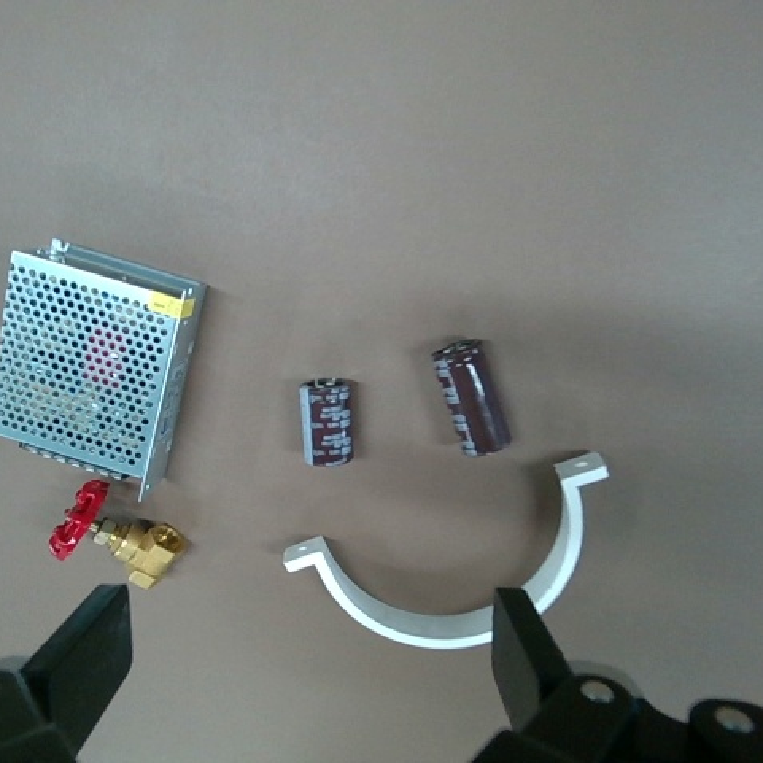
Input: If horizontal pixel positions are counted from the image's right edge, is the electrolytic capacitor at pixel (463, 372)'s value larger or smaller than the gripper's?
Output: smaller
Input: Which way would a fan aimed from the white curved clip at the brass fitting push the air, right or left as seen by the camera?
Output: left
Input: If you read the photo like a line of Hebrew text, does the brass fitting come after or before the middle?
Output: after
